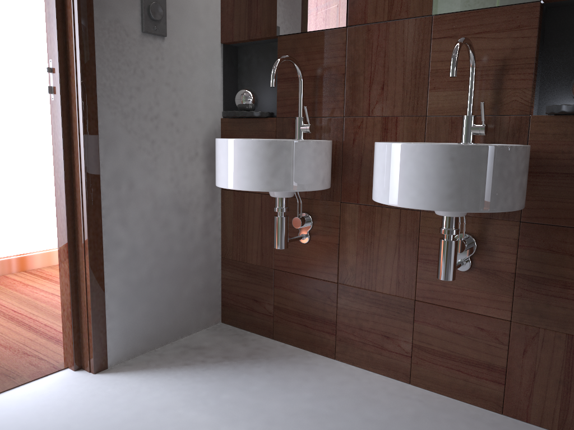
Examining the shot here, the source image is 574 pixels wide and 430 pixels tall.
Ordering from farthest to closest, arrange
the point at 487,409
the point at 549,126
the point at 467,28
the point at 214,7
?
the point at 214,7 → the point at 487,409 → the point at 467,28 → the point at 549,126

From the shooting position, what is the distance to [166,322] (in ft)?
6.83

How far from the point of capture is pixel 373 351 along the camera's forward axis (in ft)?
6.13

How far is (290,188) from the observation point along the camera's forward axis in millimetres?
1606

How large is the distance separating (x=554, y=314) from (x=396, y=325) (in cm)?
52

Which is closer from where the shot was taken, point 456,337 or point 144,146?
point 456,337

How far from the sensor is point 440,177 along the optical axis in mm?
1227

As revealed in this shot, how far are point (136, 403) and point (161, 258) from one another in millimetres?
587

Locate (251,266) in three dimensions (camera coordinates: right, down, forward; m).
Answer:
(-0.15, 0.23, 2.19)

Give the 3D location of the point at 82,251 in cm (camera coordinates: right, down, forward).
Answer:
(-73, 13, 177)

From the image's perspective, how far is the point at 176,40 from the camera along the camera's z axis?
6.44 ft

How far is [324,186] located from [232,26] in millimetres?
887

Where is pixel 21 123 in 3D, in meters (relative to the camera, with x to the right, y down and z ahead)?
(-1.63, -0.56, 3.05)

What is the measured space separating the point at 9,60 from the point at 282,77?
1942 mm

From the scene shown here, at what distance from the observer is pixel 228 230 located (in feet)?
7.40

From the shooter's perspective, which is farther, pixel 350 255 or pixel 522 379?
pixel 350 255

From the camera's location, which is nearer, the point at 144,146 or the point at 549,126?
the point at 549,126

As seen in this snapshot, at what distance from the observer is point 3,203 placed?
3.02 meters

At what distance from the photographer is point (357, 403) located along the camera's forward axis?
65.5 inches

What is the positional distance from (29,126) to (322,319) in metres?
2.28

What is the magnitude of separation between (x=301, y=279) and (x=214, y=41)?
1077 mm

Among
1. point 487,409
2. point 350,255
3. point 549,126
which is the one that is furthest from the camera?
point 350,255

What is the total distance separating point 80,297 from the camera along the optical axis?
1814 mm
